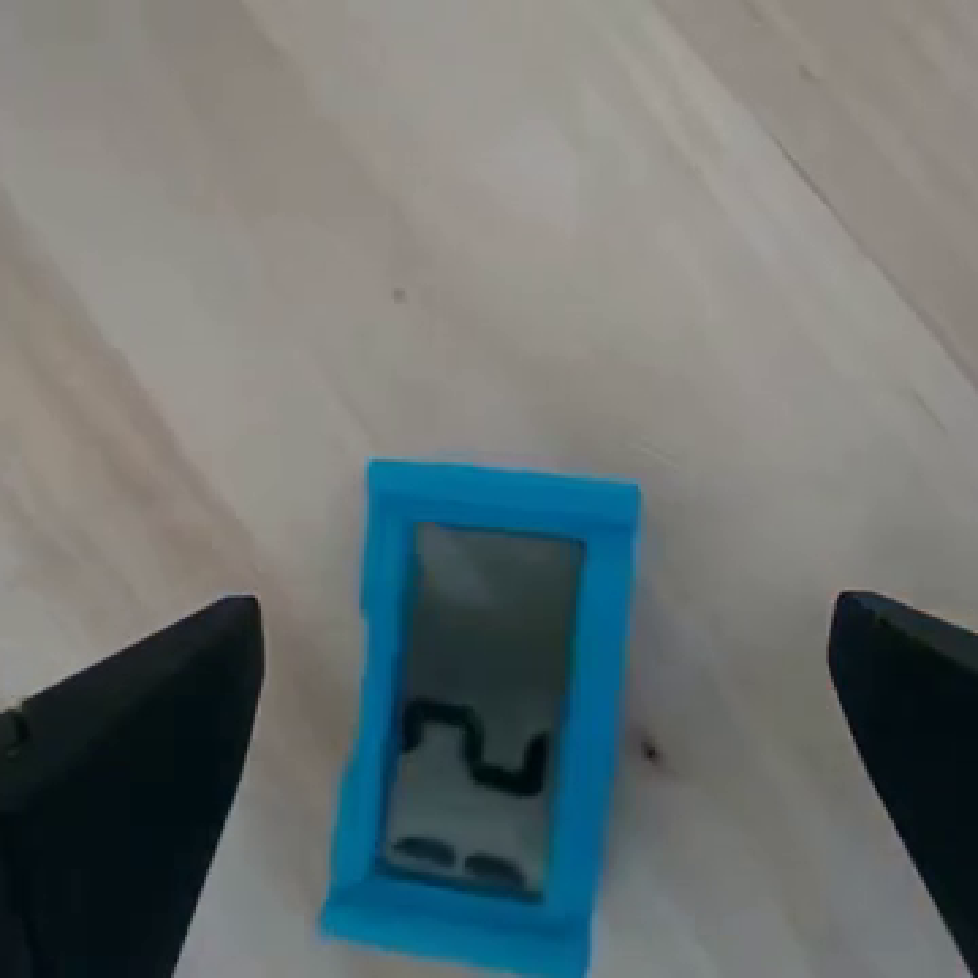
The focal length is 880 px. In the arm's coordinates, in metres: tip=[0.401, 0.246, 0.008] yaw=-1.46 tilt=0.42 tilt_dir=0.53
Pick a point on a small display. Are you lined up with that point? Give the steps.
Small display: at (493, 588)
Spot straight below the gripper: (563, 629)
Offset right in the picture ≈ -0.009 m
Offset up in the picture ≈ 0.005 m
Picture right, in the arm's axes = (cos(yaw), sin(yaw)) = (cos(-1.46), sin(-1.46)) = (0.111, -0.994)
Picture up, in the arm's axes = (-sin(yaw), cos(yaw)) = (0.994, 0.111)
Move = offset right × picture right + offset up × picture up = -0.009 × (0.111, -0.994) + 0.005 × (0.994, 0.111) = (0.004, 0.010) m
New position = tip + move = (0.401, 0.246) + (0.004, 0.010) = (0.405, 0.256) m
Length of the move = √(0.004² + 0.010²) = 0.011 m
Lined up (within 0.02 m)? 0.011 < 0.02, so yes
